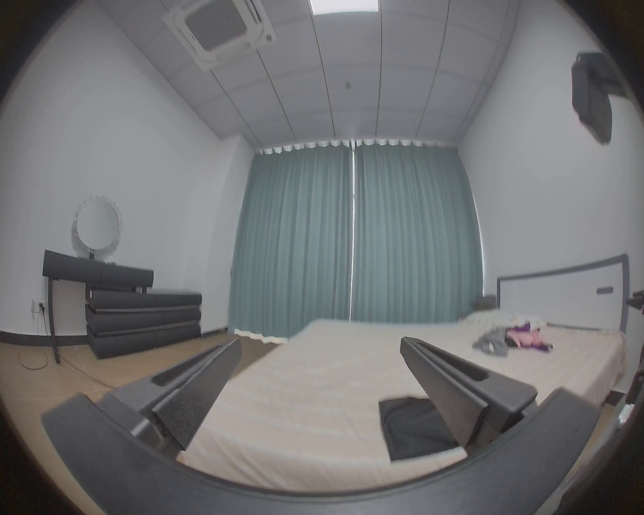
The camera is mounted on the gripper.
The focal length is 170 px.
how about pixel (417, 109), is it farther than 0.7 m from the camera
yes
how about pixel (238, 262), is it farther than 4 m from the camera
no
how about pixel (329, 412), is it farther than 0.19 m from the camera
yes
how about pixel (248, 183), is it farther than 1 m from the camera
yes
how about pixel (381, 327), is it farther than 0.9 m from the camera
yes
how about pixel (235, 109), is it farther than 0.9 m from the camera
yes
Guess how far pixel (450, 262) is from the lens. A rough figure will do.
1.8 m
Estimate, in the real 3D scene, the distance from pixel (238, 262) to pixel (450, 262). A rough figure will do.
2.8 m
